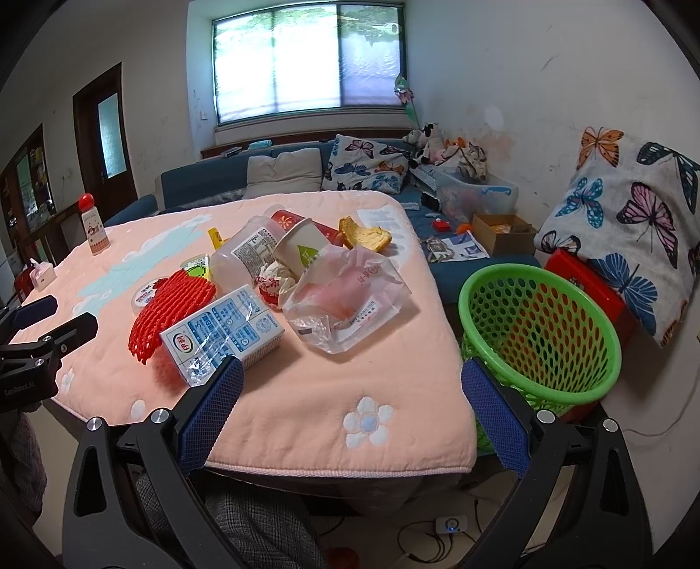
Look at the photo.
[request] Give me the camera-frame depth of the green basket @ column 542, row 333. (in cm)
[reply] It's about 41cm away.
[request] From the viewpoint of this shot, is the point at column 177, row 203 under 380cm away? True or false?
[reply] true
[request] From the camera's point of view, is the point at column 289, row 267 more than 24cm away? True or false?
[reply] true
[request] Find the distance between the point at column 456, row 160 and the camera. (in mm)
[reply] 1443mm.
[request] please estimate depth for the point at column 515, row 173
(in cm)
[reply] 108cm or so.
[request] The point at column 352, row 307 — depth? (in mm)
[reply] The point at column 352, row 307 sits about 289mm away.
